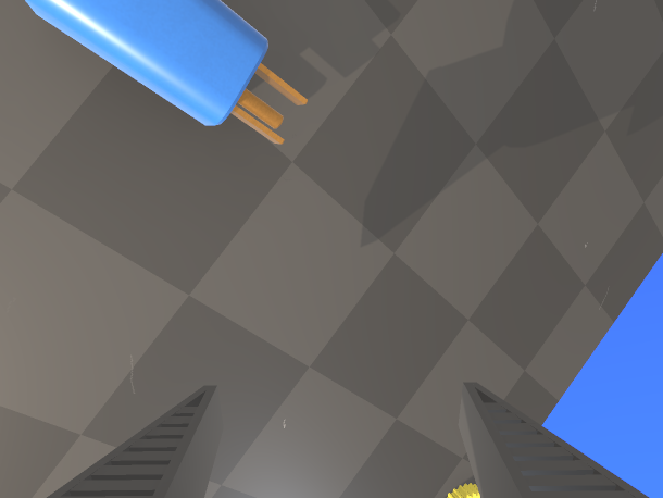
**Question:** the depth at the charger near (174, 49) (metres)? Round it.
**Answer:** 0.10

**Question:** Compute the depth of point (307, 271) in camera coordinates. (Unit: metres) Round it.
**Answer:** 0.16

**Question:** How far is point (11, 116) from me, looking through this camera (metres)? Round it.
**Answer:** 0.11

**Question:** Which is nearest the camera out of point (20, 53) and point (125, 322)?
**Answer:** point (20, 53)

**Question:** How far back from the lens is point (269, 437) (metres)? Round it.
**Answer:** 0.17

